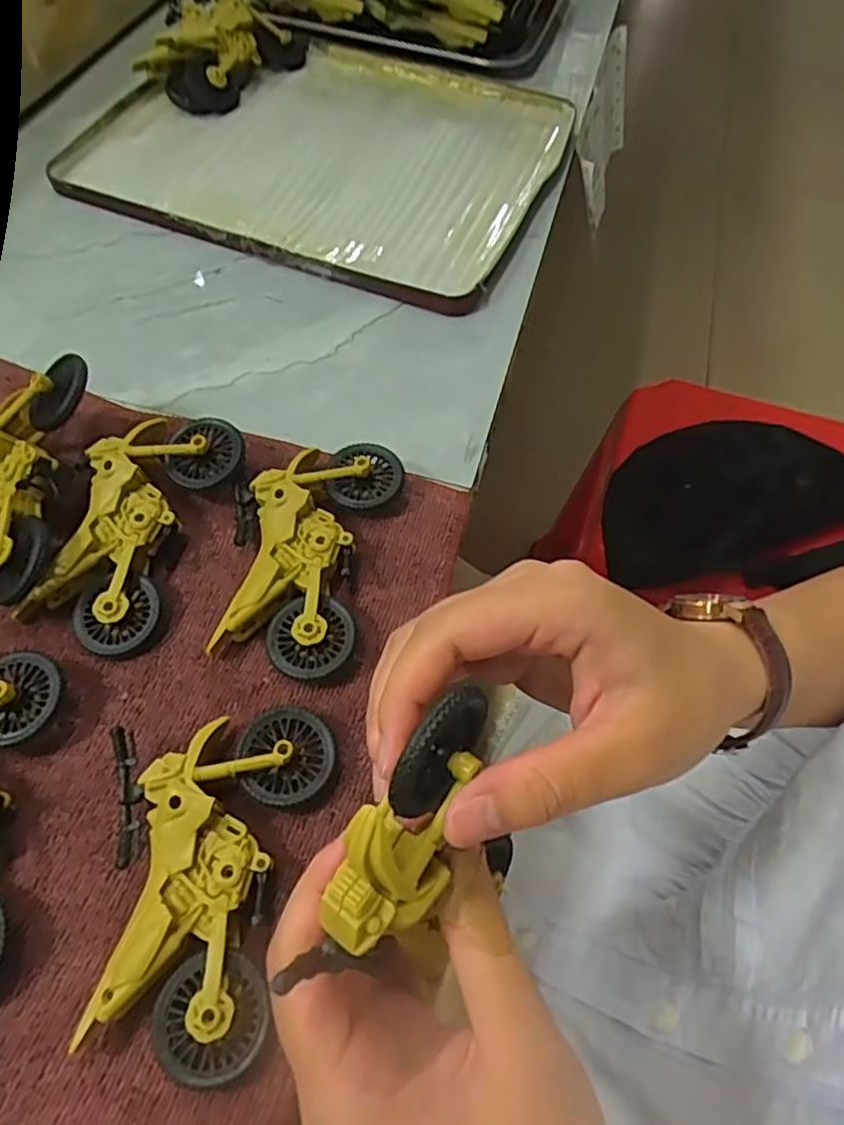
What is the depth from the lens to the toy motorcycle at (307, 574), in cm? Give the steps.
Opposite edges: (368, 443), (298, 680)
Real size across the view: about 11.0 cm
Apparent size = sqrt((368 - 298)^2 + (680 - 443)^2) = 247 px
Focal length: about 680 px
Distance from the camera = focal length * real size / apparent size = 680 * 11.0 / 247 = 30.3 cm
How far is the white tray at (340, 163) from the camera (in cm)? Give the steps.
Opposite edges: (104, 112), (516, 236)
Real size across the view: about 29.6 cm
Apparent size = sqrt((516 - 104)^2 + (236 - 112)^2) = 430 px
Distance from the camera = focal length * real size / apparent size = 680 * 29.6 / 430 = 46.8 cm
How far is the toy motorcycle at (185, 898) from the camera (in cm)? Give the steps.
Opposite edges: (286, 707), (188, 1088)
Real size across the view: about 13.6 cm
Apparent size = sqrt((286 - 188)^2 + (1088 - 707)^2) = 393 px
Distance from the camera = focal length * real size / apparent size = 680 * 13.6 / 393 = 23.5 cm
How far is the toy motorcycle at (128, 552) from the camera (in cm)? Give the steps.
Opposite edges: (211, 419), (89, 653)
Real size across the view: about 11.7 cm
Apparent size = sqrt((211 - 89)^2 + (653 - 419)^2) = 264 px
Distance from the camera = focal length * real size / apparent size = 680 * 11.7 / 264 = 30.1 cm
